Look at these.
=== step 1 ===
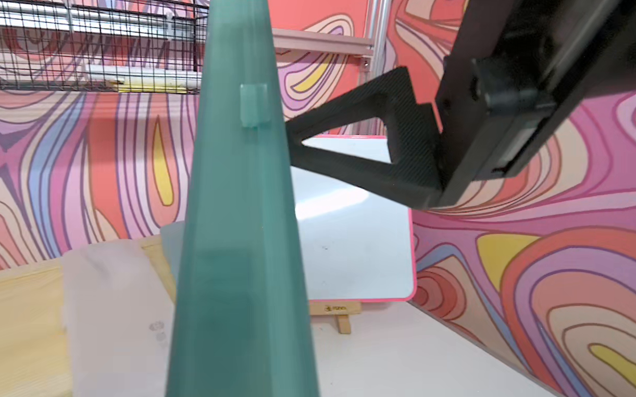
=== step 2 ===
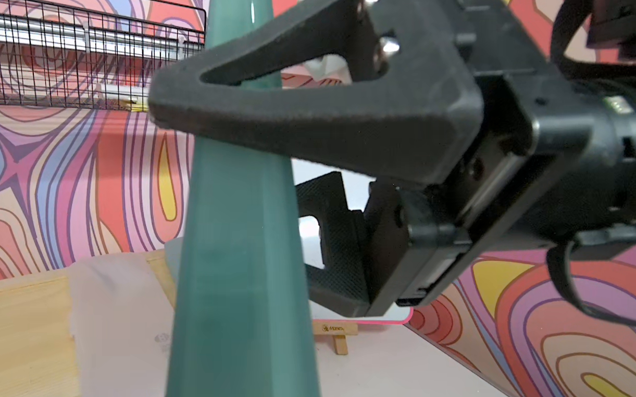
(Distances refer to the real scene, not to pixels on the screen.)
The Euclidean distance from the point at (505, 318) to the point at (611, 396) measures 15 centimetres.
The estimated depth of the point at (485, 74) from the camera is 9 centimetres.
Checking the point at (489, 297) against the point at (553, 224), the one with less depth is the point at (553, 224).
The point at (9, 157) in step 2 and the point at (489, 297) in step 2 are 81 centimetres apart.
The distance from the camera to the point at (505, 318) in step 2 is 67 centimetres.
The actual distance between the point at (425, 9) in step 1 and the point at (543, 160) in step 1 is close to 33 centimetres.
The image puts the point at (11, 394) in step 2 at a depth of 18 centimetres.
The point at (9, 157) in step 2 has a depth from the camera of 43 centimetres.
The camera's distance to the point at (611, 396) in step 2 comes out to 58 centimetres.
